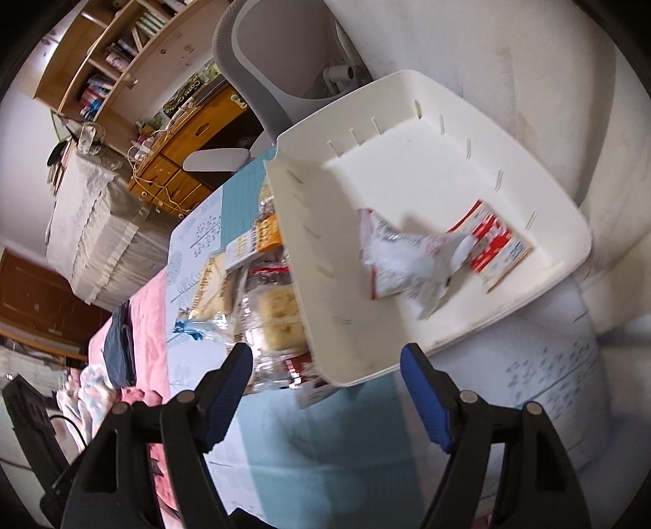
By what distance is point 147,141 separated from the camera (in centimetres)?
99.6

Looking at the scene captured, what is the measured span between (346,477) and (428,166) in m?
0.39

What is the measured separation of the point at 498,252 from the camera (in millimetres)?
200

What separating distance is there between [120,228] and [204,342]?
1337 mm

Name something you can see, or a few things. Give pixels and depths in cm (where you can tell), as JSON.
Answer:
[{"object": "flat red-and-white packet", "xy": [494, 244], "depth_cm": 20.4}, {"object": "crumpled silver pouch", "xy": [403, 261], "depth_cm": 19.9}, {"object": "white tray", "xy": [570, 261]}]

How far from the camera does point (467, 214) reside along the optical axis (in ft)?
0.78

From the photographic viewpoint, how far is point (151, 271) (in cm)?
152.8

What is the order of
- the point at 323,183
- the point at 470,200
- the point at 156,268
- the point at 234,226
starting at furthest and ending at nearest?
the point at 156,268 > the point at 234,226 > the point at 323,183 > the point at 470,200

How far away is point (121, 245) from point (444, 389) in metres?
1.83

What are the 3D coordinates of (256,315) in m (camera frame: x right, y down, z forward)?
(-0.066, 0.032, 0.225)

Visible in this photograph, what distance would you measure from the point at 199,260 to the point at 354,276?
338 millimetres

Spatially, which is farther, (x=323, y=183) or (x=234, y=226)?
(x=234, y=226)

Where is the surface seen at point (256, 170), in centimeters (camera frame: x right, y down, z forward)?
(-14.2, -22.3, 45.4)

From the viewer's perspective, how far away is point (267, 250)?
29.5 centimetres

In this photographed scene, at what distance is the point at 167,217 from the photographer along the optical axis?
1.33 meters

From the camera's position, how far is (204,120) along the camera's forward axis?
844mm

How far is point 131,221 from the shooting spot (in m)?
1.12

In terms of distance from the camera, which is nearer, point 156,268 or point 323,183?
point 323,183
